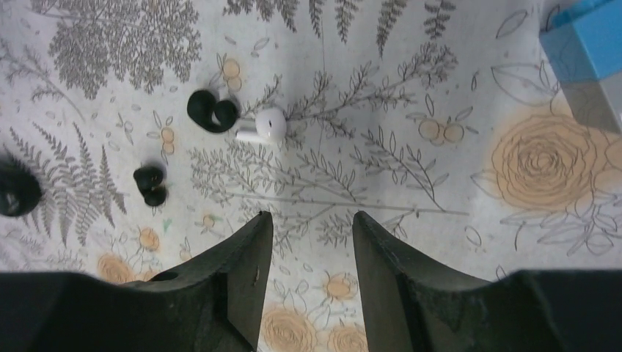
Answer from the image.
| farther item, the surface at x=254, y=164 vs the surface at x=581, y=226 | the surface at x=254, y=164 |
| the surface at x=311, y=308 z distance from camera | 192 millimetres |
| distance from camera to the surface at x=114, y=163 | 215 millimetres |
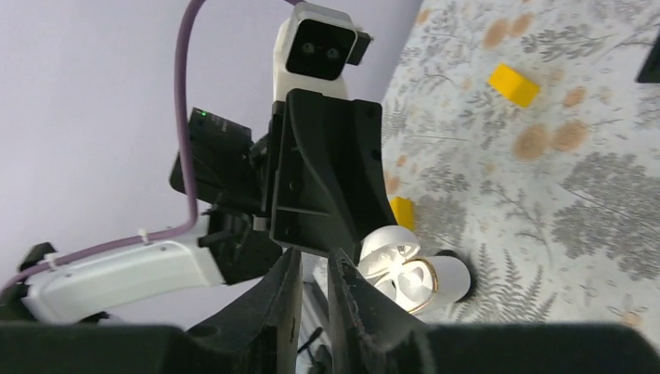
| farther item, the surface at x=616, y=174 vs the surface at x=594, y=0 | the surface at x=594, y=0 |
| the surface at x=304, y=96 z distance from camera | 257 millimetres |
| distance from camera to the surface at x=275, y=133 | 272 millimetres |
